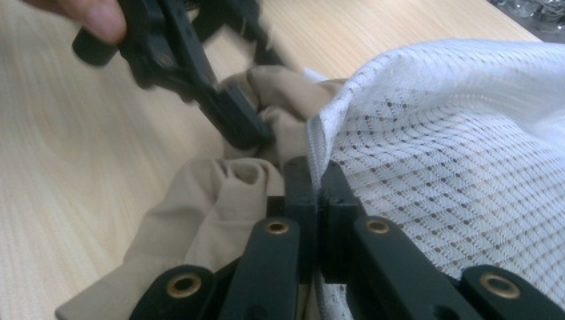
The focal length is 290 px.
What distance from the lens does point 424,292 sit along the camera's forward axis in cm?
5.0

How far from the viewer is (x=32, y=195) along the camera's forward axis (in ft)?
0.650

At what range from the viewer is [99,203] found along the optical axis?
20.1 centimetres

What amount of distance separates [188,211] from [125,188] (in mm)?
64

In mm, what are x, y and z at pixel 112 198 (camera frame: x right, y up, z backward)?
(-120, -27, -204)

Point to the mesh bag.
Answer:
[452, 146]

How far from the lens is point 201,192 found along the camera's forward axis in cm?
18.1

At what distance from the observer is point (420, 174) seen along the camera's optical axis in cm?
16.9

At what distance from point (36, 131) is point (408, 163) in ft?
0.880

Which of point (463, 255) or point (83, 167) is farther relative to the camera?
point (83, 167)

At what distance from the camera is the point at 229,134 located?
6.72 inches

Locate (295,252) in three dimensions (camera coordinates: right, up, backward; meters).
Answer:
(0.003, -0.020, -0.062)

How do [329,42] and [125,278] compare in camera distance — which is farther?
[329,42]

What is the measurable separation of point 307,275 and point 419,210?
0.371 ft

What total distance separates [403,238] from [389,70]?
0.364 feet

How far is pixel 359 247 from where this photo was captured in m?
0.066

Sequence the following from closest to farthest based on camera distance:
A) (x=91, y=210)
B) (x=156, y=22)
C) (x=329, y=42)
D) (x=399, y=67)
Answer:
1. (x=156, y=22)
2. (x=399, y=67)
3. (x=91, y=210)
4. (x=329, y=42)

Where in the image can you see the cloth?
(213, 200)

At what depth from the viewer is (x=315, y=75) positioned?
11.29 inches
